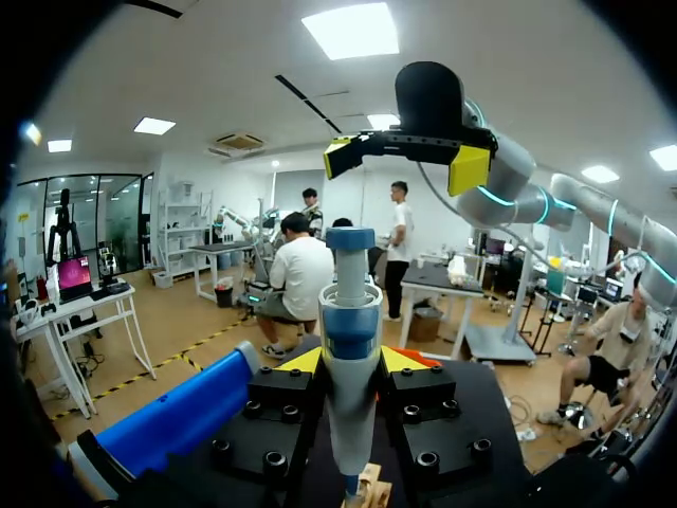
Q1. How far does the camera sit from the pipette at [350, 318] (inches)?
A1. About 2.9 inches.

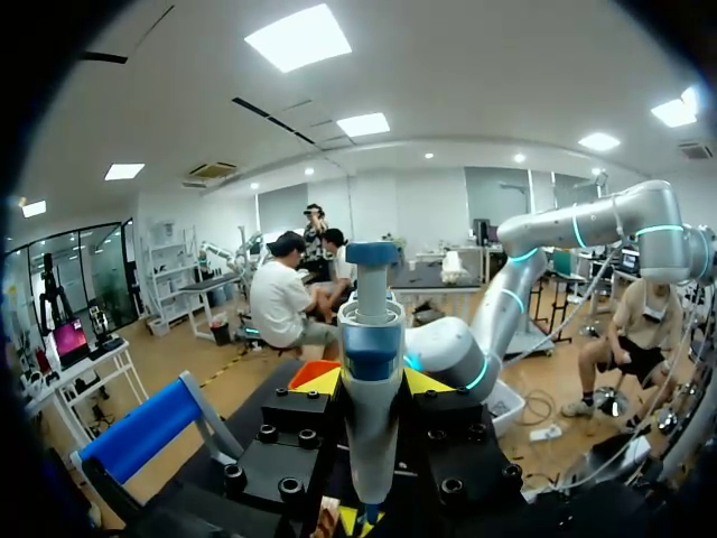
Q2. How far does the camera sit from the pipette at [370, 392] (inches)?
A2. About 3.6 inches.

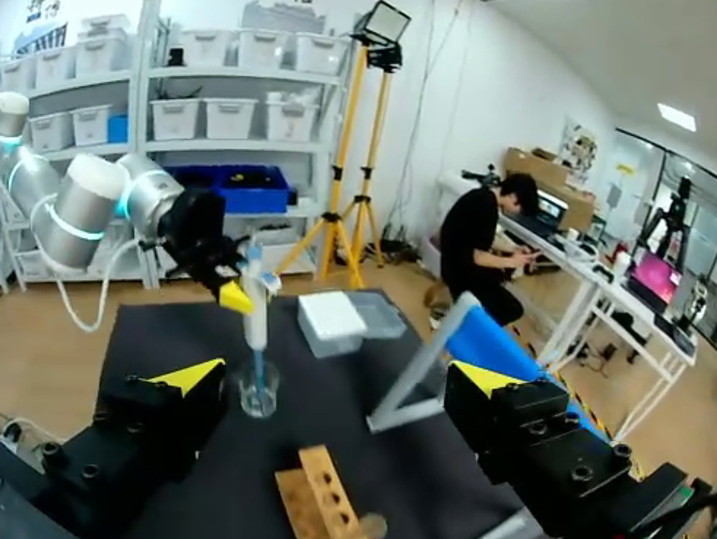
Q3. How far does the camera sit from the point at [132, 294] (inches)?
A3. About 63.3 inches.

